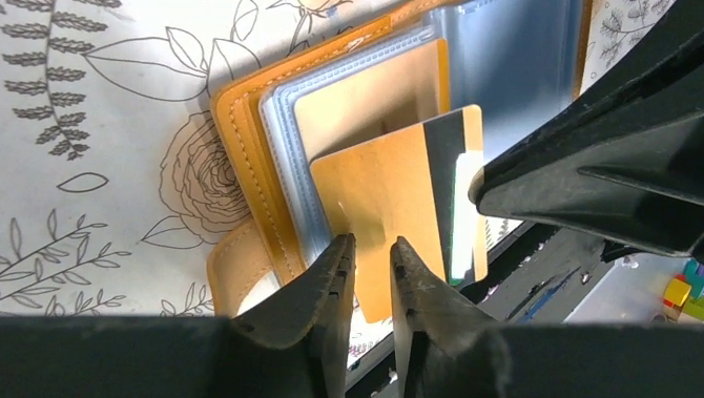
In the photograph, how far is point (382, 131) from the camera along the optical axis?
0.14 metres

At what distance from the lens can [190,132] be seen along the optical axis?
0.370ft

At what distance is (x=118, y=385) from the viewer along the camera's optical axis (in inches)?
1.27

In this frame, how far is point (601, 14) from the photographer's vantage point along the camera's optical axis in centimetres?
21.7

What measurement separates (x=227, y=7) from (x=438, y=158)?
74mm

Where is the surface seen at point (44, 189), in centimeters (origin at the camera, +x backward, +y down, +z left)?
(-9.8, -0.2, 6.5)

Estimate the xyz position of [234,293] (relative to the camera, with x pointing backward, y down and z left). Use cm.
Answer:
(-13.9, 2.9, 3.5)

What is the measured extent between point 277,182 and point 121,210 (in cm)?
3.8

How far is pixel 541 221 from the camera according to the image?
156 mm

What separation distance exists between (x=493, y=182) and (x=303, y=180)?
0.06m

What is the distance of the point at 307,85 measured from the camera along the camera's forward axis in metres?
0.12

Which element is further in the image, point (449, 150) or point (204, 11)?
point (449, 150)

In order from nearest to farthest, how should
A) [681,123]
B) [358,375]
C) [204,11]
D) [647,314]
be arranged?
[204,11]
[681,123]
[358,375]
[647,314]

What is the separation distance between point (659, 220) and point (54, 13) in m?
0.18

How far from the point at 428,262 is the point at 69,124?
117 millimetres

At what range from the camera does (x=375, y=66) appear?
127mm

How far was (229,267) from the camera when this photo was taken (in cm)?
13.5

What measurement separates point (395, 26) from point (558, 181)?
0.07 m

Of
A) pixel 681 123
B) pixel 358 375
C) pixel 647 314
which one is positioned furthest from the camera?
pixel 647 314

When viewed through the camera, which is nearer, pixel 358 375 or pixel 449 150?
pixel 449 150

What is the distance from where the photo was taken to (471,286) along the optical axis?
0.25 meters

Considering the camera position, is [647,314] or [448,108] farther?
[647,314]

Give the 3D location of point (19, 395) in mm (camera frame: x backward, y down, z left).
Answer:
(-32, 13, 23)
